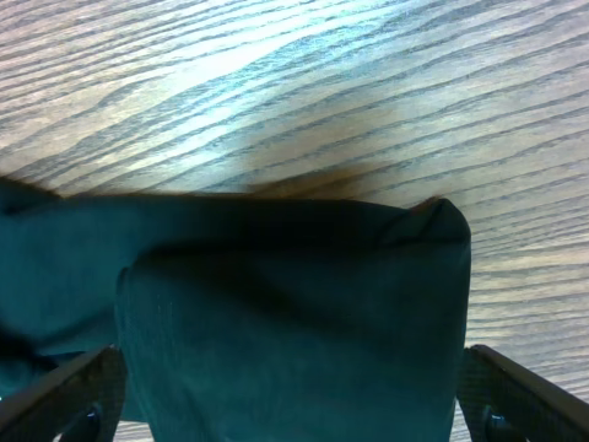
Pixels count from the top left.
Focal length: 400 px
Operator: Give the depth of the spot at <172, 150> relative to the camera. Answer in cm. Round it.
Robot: The depth is 19 centimeters.
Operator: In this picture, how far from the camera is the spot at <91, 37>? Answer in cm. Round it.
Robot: Maybe 18 centimeters.
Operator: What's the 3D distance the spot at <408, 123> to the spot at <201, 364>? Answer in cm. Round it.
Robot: Close to 15 centimeters.
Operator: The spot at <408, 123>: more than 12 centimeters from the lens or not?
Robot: yes
